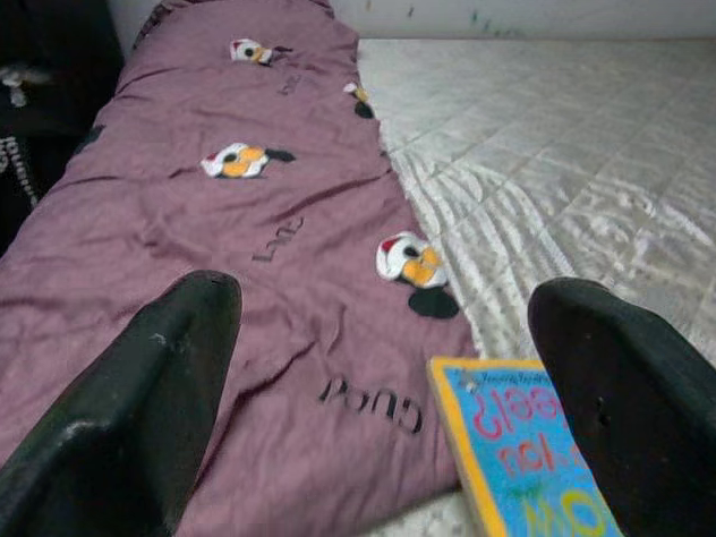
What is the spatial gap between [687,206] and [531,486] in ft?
1.77

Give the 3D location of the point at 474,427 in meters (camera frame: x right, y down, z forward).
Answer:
(0.086, 0.118, 0.341)

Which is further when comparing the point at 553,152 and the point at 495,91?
the point at 495,91

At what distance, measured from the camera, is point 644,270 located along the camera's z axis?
1.771 feet

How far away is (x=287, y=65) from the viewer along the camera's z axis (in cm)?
97.4

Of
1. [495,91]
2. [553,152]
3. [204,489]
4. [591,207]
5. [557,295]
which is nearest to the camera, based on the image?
[557,295]

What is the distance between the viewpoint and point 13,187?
95.5 cm

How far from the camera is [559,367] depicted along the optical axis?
0.09m

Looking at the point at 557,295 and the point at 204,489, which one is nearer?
the point at 557,295

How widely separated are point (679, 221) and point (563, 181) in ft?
0.52

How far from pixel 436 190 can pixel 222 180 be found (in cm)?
29.8

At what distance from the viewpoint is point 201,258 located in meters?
0.48

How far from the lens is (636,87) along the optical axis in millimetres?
1030

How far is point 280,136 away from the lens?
738mm

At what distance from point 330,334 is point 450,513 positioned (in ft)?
0.54

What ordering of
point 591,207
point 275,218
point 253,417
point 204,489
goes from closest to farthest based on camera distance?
point 204,489 < point 253,417 < point 275,218 < point 591,207

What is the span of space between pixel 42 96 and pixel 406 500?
1.07 m

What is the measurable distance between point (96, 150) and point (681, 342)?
31.07 inches

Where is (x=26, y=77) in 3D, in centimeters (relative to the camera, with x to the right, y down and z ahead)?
(-66.5, -38.3, 93.2)

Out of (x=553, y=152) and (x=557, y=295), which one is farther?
(x=553, y=152)

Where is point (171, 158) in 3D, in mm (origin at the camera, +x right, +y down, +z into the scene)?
(-273, -162, 678)

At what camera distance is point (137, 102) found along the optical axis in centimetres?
81.7

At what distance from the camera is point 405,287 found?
0.47m
